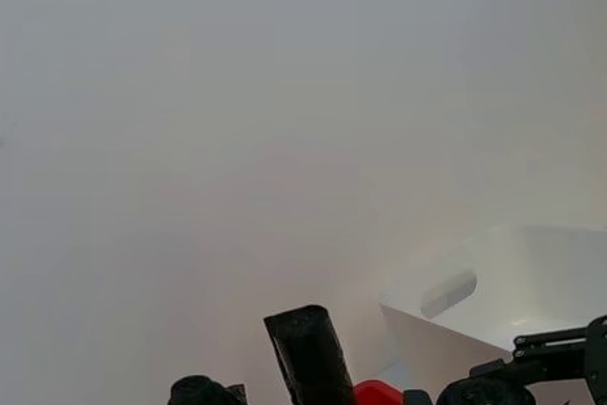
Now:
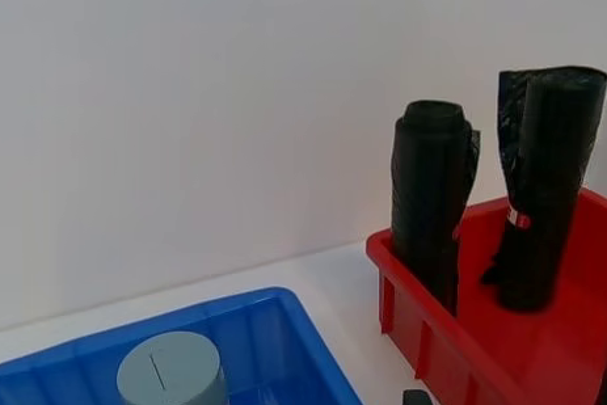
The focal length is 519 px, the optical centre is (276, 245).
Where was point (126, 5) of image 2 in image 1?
out of view
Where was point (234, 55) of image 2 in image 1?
[52, 360]
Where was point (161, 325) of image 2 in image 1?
out of view
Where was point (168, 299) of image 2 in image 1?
out of view
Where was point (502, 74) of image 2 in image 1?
[266, 317]
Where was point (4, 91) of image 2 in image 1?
out of view
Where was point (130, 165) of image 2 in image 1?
out of view
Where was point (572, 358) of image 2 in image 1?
out of view
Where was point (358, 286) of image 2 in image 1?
out of view
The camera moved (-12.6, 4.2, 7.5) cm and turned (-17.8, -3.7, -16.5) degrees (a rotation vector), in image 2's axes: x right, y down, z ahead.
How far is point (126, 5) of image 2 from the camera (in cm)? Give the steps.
Match in image 1: out of view, so can't triangulate
Depth by eye ~ 32.1 cm
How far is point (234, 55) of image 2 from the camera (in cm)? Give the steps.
Match in image 1: (52, 360)
Lens distortion: small
Corrected for the turn = (52, 360) rotated by (17.8, 3.7, 16.5) degrees = (91, 136)
Shift in x = 91 - 234 = -143 px
Pixels from centre = 91 - 276 = -185 px
Depth = (focal length * move right - pixels from centre * move ahead) / shift = (519 * (-12.6) - (-185) * 7.5) / (-143) = (-6539.4 - (-1387.5)) / (-143) = -5151.9 / (-143) = 36.0 cm
